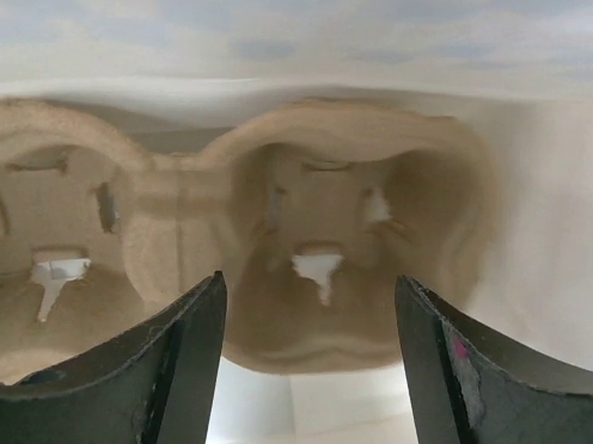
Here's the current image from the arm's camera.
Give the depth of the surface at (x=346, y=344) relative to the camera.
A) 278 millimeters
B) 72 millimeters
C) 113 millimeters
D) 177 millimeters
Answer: D)
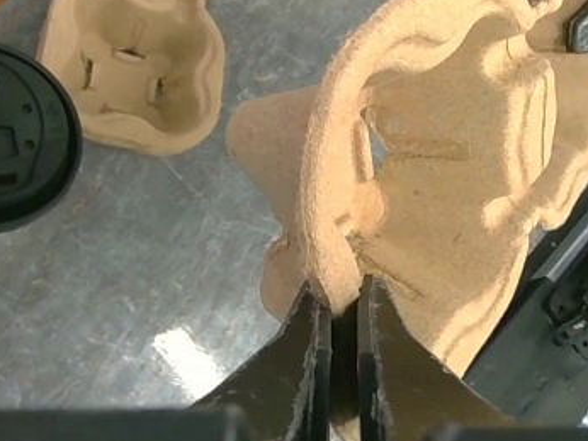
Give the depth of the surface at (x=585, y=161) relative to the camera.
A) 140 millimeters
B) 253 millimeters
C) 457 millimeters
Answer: B)
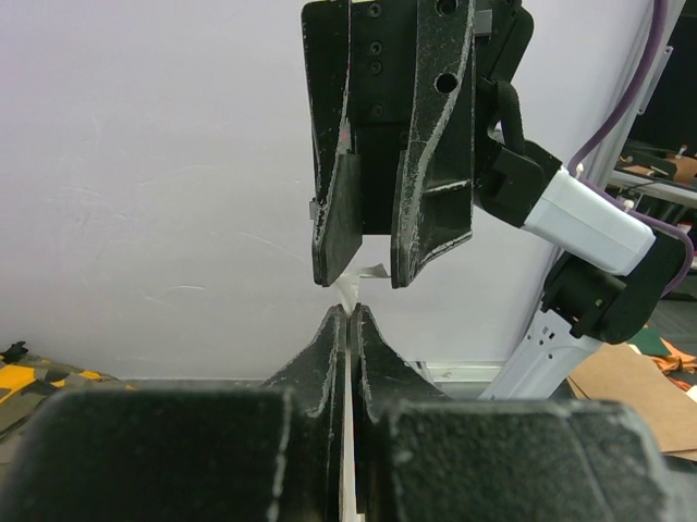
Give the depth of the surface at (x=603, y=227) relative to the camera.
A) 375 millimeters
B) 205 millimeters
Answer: A)
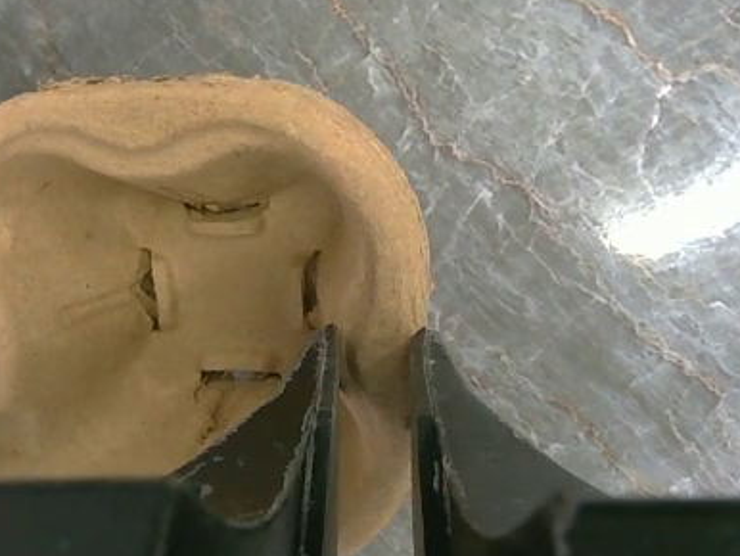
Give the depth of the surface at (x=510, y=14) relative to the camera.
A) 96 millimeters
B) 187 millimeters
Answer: B)
